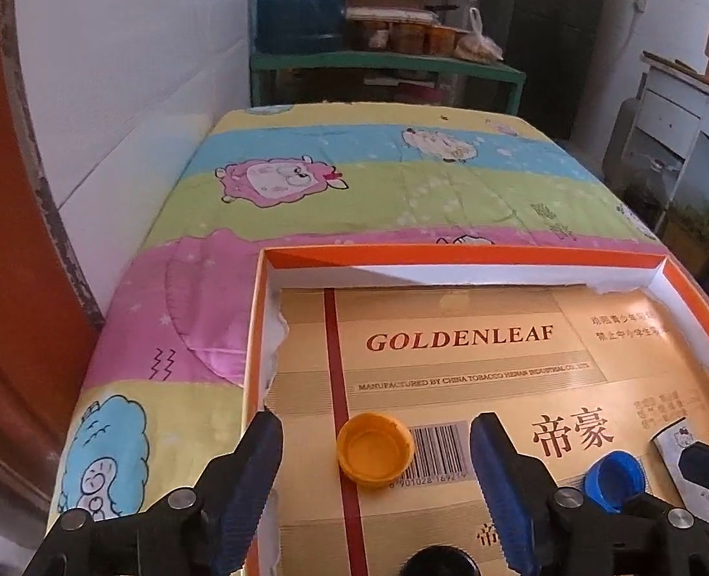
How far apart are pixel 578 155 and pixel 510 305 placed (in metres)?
2.329

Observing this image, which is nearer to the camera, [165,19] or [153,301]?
[153,301]

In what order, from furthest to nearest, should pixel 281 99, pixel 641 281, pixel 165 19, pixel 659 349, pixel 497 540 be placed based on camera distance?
pixel 281 99 → pixel 165 19 → pixel 641 281 → pixel 659 349 → pixel 497 540

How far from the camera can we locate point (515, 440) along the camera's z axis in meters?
0.162

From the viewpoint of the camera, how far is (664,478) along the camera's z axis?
14.1cm

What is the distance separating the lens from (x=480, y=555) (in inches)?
4.89

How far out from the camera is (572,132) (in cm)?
215.0

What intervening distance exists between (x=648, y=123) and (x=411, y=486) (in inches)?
65.24

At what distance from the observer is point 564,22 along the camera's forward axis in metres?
1.616

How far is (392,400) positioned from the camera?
7.01 inches

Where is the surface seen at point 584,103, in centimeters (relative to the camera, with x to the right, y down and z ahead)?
(141.7, -120.1, 200.1)

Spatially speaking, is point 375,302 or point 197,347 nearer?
point 197,347

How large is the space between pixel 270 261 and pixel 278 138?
0.922 ft

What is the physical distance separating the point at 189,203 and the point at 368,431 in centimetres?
26.3

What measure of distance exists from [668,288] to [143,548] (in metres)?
0.344

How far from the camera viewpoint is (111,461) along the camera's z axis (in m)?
0.146

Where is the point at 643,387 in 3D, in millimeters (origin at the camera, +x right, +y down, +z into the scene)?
(171, 56, 185)

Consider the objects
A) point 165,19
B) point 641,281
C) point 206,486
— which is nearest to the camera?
point 206,486

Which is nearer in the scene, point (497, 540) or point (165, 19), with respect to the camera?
point (497, 540)

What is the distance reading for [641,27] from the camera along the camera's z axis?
4.634 feet

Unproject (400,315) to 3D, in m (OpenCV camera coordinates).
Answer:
(0.026, 0.015, 0.223)

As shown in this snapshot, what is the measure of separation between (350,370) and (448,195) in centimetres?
21.3

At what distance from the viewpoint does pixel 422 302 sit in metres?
0.232
